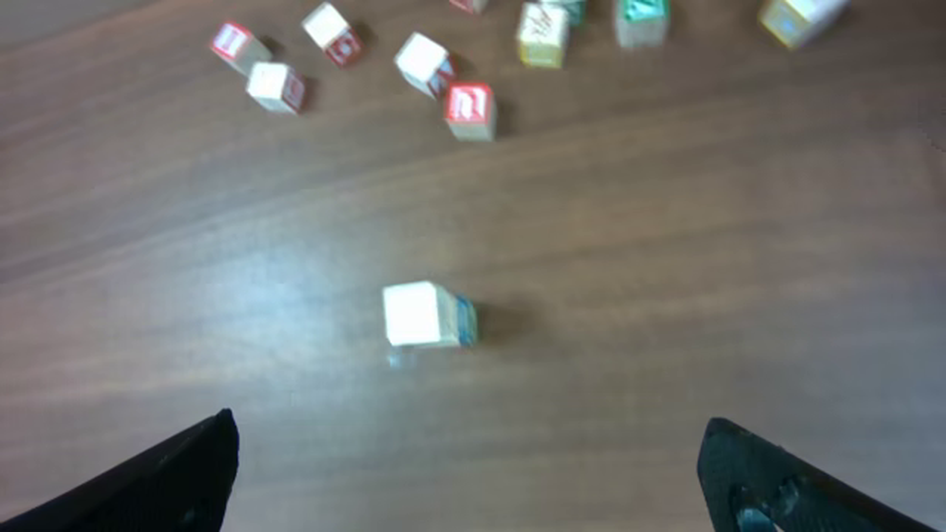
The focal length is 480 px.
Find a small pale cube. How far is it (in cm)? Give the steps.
Pixel: (429, 315)
Edge pixels: (430, 282), (430, 346)
Apparent size = 346 - 282 = 64 px
True size ~ 3.6 cm
Depth = focal length * true size / apparent size = 480 * 3.6 / 64 = 27.0 cm
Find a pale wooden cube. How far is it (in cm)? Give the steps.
Pixel: (543, 24)
Edge pixels: (518, 33), (566, 37)
Apparent size = sqrt((566 - 518)**2 + (37 - 33)**2) = 48 px
True size ~ 3.6 cm
Depth = focal length * true size / apparent size = 480 * 3.6 / 48 = 36.0 cm
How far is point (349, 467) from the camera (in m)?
0.355
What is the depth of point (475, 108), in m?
0.351
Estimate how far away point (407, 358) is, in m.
0.361
